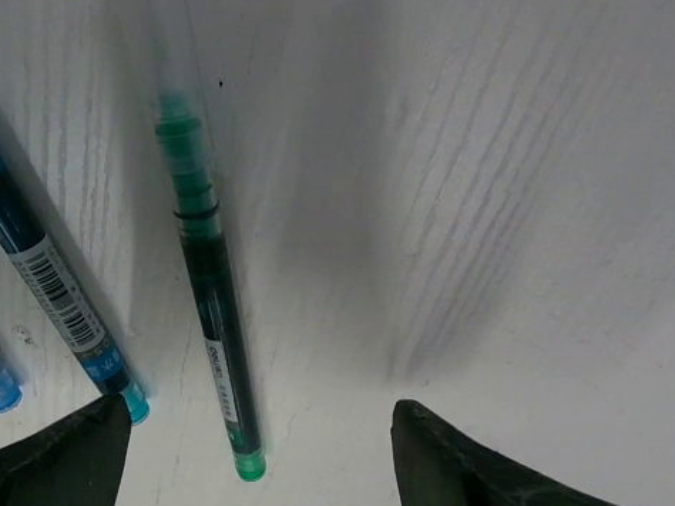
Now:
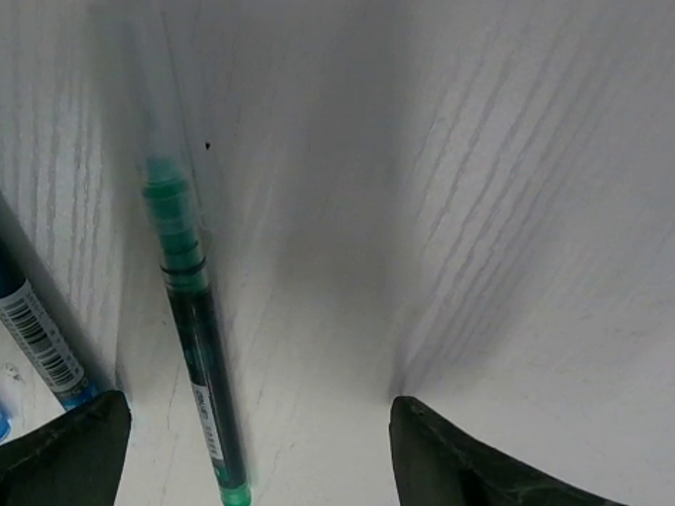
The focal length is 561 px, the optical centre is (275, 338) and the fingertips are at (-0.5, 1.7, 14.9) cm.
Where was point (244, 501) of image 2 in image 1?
[258, 468]
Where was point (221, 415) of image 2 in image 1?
[236, 375]
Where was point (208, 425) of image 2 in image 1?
[223, 384]
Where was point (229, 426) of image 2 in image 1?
[244, 388]
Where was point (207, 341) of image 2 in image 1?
[220, 293]
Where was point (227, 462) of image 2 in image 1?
[241, 425]
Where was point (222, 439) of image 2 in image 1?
[237, 400]
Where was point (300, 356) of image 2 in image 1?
[314, 312]
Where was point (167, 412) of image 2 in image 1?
[180, 375]
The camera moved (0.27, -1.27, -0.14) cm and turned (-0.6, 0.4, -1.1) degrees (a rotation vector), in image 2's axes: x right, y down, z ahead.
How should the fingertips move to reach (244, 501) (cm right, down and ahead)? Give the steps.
In image 1: (258, 468)
Lens distortion: small
Corrected for the turn = (258, 468) rotated by (0.6, -0.4, 1.1) degrees = (252, 461)
Parallax in y = 461 - 501 = -40 px
Pixels from centre = 461 - 338 = 123 px
Depth = (focal length * move down - pixels from centre * move ahead) / parallax = (561 * (-1.27) - 123 * (-0.14)) / (-40) = (-712.47 - (-17.22)) / (-40) = -695.25 / (-40) = 17.4 cm
Right of the camera = (x - centre x) * depth / focal length = (244 - 275) * 17.4 / 561 = -1.0 cm
Down from the camera = (y - centre y) * depth / focal length = (501 - 338) * 17.4 / 561 = 5.1 cm
Offset = (right, down, depth) - fingertips = (-1.0, 5.1, 17.4) - (-0.5, 1.7, 14.9) = (-0.5, 3.4, 2.5) cm
Between the fingers? no
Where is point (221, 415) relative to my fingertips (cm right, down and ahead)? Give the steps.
In image 1: (236, 375)
Lens distortion: small
Corrected for the turn = (236, 375) rotated by (0.6, -0.4, 1.1) degrees = (231, 368)
Parallax in y = 368 - 415 = -47 px
Pixels from centre = 368 - 338 = 30 px
Depth = (focal length * move down - pixels from centre * move ahead) / parallax = (561 * (-1.27) - 30 * (-0.14)) / (-47) = (-712.47 - (-4.2)) / (-47) = -708.27 / (-47) = 15.1 cm
Right of the camera = (x - centre x) * depth / focal length = (221 - 275) * 15.1 / 561 = -1.5 cm
Down from the camera = (y - centre y) * depth / focal length = (415 - 338) * 15.1 / 561 = 2.1 cm
Offset = (right, down, depth) - fingertips = (-1.5, 2.1, 15.1) - (-0.5, 1.7, 14.9) = (-1.0, 0.4, 0.2) cm
Between the fingers? yes
